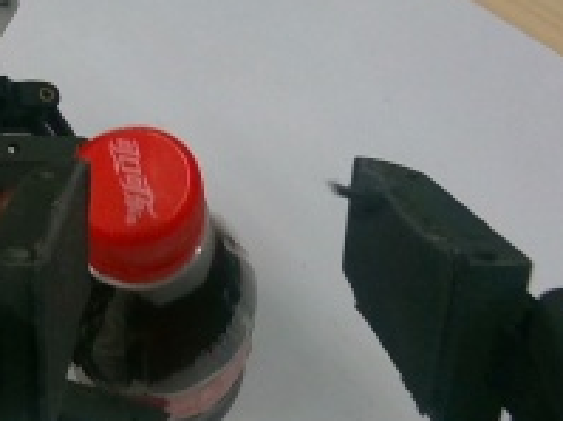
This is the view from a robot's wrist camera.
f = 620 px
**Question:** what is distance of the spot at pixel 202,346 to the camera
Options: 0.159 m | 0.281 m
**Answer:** 0.159 m

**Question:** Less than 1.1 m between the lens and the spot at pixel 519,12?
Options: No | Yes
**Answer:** Yes

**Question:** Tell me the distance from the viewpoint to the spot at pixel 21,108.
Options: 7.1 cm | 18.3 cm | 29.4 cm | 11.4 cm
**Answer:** 18.3 cm

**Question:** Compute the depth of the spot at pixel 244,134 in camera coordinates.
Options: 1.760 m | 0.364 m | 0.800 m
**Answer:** 0.364 m

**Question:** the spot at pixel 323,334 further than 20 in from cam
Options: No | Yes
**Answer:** No

